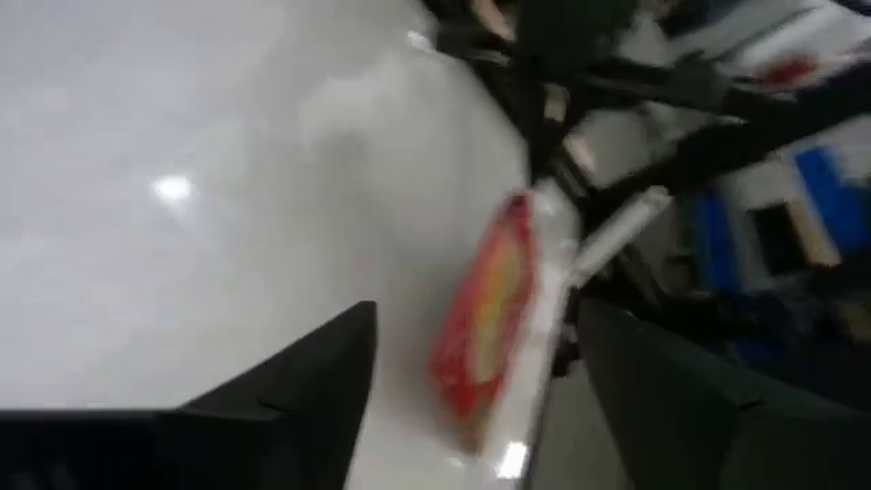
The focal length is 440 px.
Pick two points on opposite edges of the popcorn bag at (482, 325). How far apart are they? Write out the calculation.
Real span ≈ 16.4 cm
Opposite edges: (452, 411), (529, 195)
Apparent span = √((529 − 452)² + (411 − 195)²) = 229 px
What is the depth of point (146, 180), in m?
0.213
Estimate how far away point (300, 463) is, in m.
0.063
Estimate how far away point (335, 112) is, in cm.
32.0
